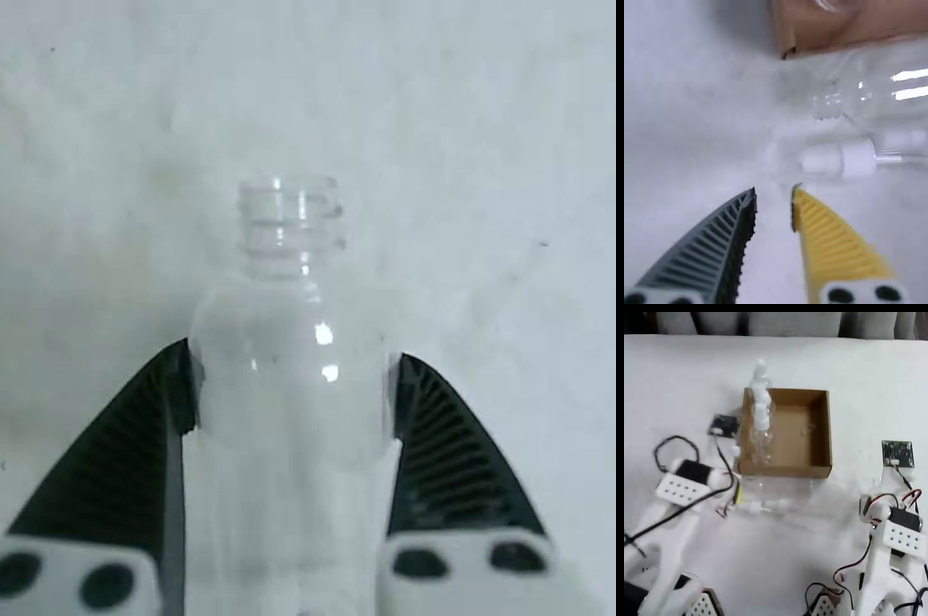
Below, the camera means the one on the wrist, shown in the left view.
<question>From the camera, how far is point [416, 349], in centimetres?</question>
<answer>16.4cm from the camera.</answer>
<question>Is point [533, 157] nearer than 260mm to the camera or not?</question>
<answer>yes</answer>
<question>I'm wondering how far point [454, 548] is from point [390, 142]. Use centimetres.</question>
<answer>I'd say 11.4cm.</answer>
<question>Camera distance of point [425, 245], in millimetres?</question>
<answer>About 163mm.</answer>
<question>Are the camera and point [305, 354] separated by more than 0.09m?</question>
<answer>yes</answer>
